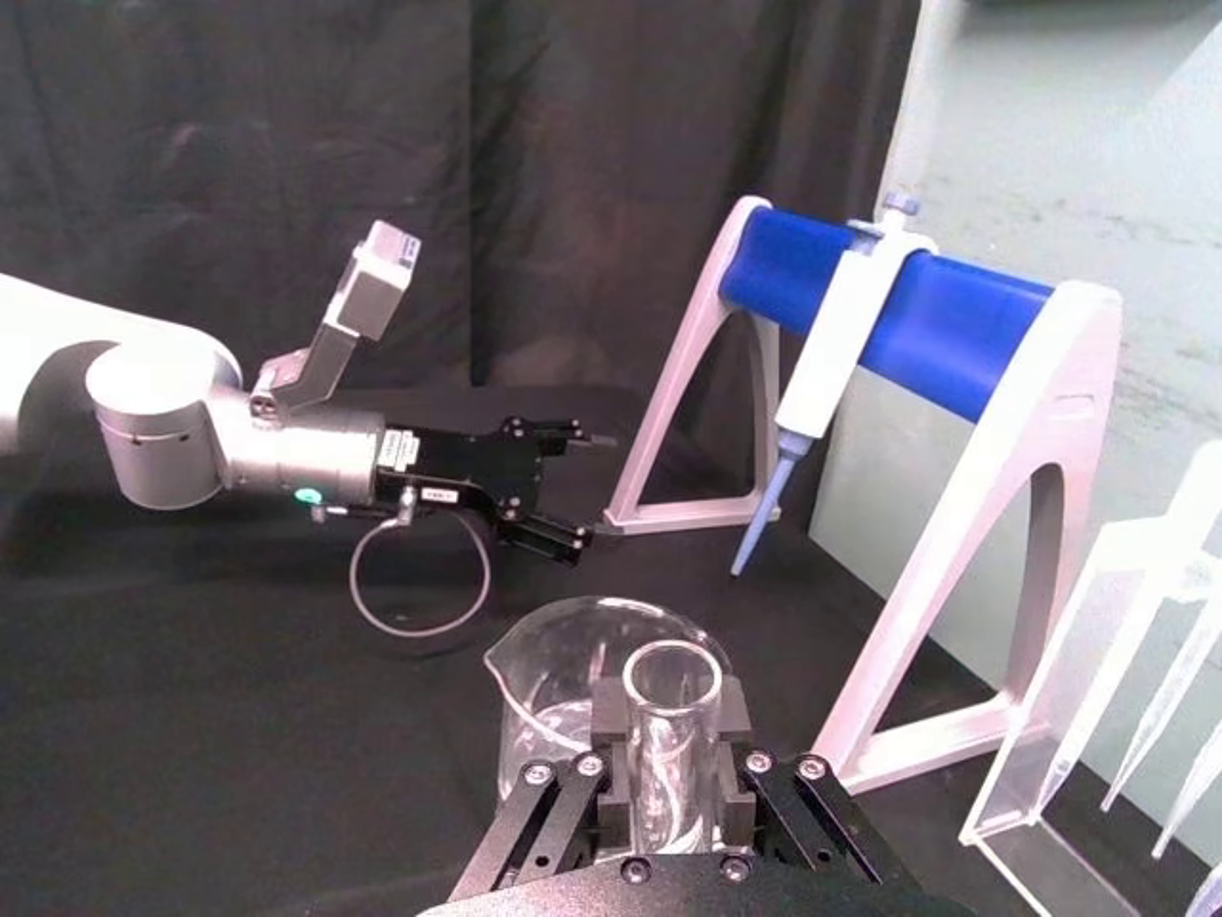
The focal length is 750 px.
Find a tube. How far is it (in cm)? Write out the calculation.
Pixel: (673, 677)
Opposite edges: (629, 746), (715, 746)
Span in the image = 715 − 629 = 86 px
Actual span ≈ 1.6 cm
Distance = focal length × actual span / span in the image = 750 × 1.6 / 86 = 14.0 cm
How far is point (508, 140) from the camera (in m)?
0.80
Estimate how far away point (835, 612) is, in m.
0.57
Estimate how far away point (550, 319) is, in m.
0.91
